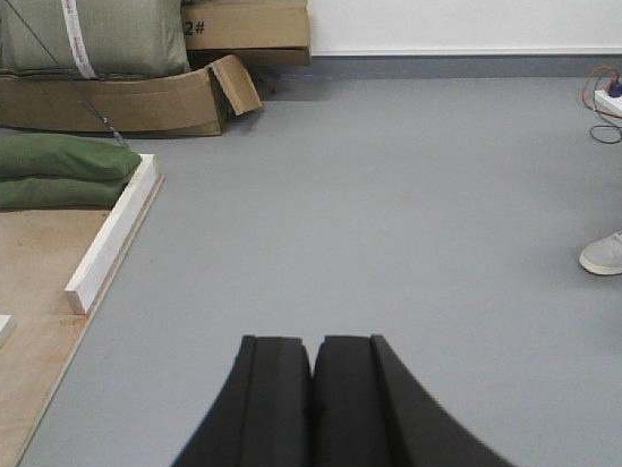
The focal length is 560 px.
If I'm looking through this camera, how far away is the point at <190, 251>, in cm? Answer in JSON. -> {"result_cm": 160.3}
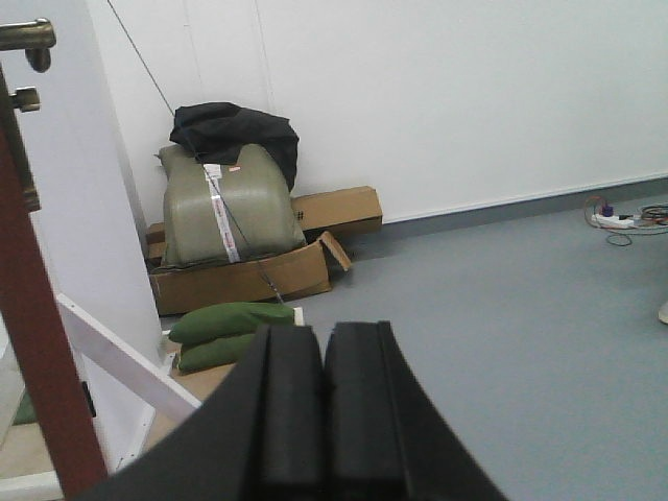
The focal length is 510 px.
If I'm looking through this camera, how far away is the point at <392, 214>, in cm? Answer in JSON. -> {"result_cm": 292.8}
